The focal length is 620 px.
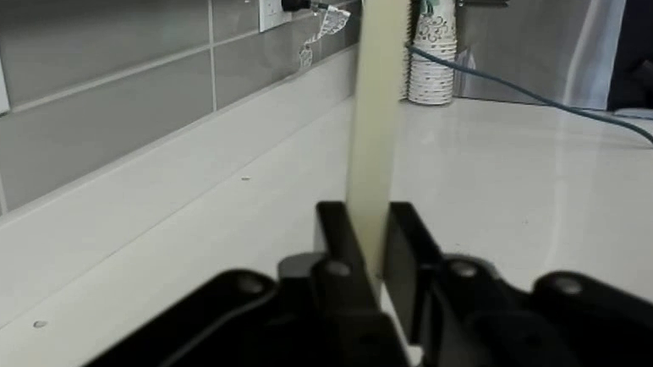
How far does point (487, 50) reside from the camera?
1351mm

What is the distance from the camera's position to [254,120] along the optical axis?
1004mm

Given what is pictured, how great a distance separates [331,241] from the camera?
14.5cm

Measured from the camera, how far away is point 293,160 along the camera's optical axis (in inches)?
40.60

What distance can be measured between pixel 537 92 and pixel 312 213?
0.70m

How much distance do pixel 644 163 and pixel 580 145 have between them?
0.11 m

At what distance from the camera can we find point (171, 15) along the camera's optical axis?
2.554 ft

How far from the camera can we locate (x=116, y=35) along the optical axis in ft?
2.26

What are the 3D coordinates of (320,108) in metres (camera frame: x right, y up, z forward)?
(-0.015, 0.149, 1.242)

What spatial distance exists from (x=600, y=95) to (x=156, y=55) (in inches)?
35.88

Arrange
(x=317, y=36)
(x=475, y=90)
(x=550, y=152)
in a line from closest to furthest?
(x=550, y=152) → (x=317, y=36) → (x=475, y=90)

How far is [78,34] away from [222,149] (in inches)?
12.93

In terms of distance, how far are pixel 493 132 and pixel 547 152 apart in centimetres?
12.4

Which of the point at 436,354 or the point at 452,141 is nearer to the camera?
the point at 436,354

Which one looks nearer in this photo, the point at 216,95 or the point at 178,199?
the point at 178,199

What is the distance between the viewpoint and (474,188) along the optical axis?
3.098ft

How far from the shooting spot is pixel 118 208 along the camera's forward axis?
0.73m

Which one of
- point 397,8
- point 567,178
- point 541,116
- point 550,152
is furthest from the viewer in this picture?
point 541,116

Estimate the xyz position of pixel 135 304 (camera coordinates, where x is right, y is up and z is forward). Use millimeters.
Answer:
(-201, -127, 635)

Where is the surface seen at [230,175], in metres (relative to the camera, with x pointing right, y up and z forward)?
(-0.151, 0.013, 0.960)

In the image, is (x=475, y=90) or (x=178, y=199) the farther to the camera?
(x=475, y=90)

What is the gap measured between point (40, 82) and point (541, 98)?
3.242 feet

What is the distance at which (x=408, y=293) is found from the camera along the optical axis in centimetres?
14.4
